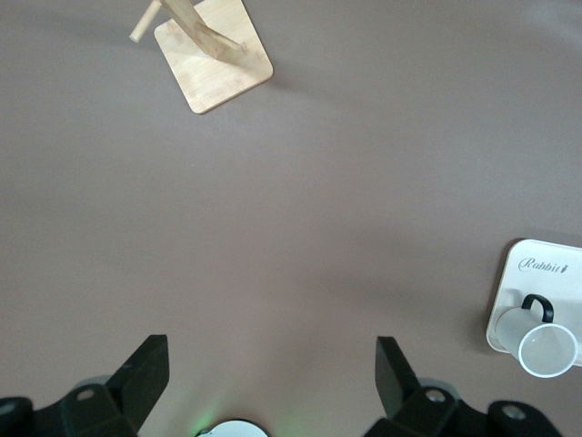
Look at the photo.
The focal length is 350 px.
- range to the spot at pixel <526, 164>: 62.3 centimeters.
- true distance the spot at pixel <32, 156> to the spot at pixel <522, 378>: 103.3 centimeters.
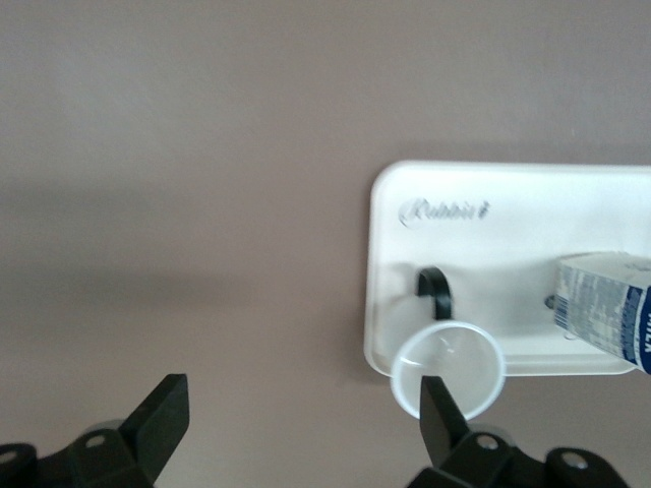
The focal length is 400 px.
- range to the spot at pixel <447, 313>: 32.8 centimeters.
- true distance the tray at <509, 194> to the spot at pixel <429, 472>: 34.8 centimeters.
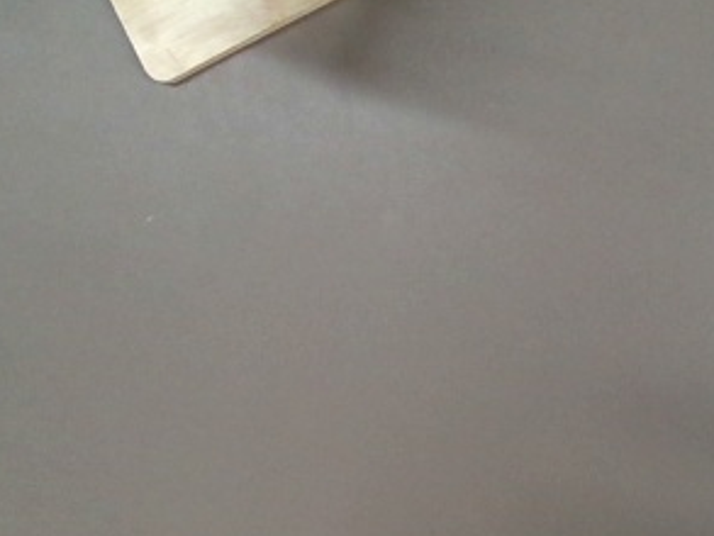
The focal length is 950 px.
- range to the spot at pixel <108, 391>: 67.7 centimeters.
- true distance the spot at pixel <347, 84> to the spot at pixel <493, 403>: 23.6 centimeters.
